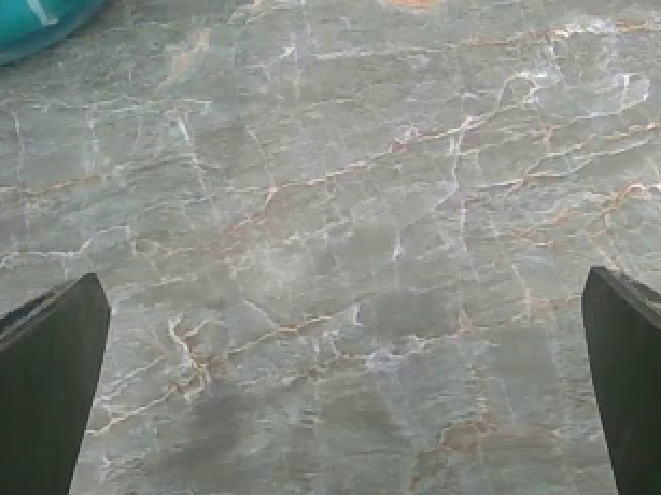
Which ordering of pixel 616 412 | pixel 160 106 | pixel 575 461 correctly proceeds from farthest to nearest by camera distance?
pixel 160 106, pixel 575 461, pixel 616 412

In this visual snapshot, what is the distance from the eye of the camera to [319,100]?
0.260m

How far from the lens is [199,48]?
27.2cm

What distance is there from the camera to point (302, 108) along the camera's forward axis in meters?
0.259

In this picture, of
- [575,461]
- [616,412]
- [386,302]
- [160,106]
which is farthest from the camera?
[160,106]

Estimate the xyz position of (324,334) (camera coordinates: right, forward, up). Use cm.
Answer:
(-0.2, 22.5, -2.3)

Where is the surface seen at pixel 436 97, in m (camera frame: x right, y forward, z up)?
(0.033, 0.259, 0.047)

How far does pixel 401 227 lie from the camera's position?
0.784 ft

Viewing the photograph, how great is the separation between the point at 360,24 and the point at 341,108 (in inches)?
1.36

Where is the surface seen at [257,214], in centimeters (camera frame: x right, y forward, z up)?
(-2.1, 24.3, 1.0)

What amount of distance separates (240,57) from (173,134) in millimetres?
35

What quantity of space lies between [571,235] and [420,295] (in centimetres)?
4.7

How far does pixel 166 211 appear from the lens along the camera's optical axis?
0.802ft

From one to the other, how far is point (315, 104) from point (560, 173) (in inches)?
3.03

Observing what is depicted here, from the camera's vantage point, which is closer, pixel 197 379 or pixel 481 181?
pixel 197 379

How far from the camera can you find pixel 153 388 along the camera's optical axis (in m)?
0.221

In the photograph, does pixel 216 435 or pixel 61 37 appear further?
pixel 61 37

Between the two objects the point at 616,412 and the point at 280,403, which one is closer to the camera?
the point at 616,412

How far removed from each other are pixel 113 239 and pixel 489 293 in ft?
0.349

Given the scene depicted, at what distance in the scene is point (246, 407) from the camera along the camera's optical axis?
218 mm

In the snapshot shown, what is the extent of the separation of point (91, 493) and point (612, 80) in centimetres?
19.1

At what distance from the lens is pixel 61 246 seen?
241 mm

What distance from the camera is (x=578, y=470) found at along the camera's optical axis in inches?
8.15
